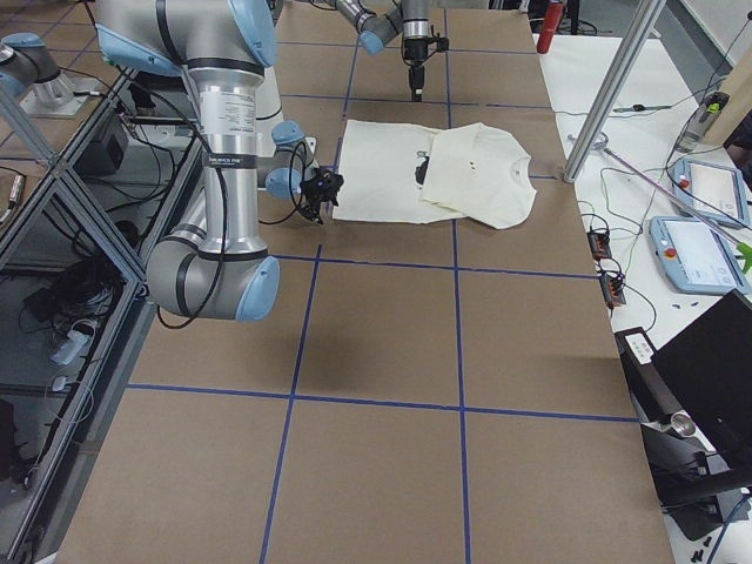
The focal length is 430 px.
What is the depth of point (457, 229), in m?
1.33
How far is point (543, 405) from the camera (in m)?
1.01
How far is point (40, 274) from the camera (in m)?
2.10
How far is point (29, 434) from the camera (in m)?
1.69
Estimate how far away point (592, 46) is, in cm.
216.9
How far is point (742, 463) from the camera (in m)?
0.87
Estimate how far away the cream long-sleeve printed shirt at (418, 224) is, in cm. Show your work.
Physical size ≈ 51.1 cm
Endpoints: (335, 219), (502, 229)
Size in pixels = √((502 − 335)² + (229 − 219)²) = 167 px
Distance = focal length × physical size ÷ size in pixels = 430 × 51.1 ÷ 167 = 131.6 cm
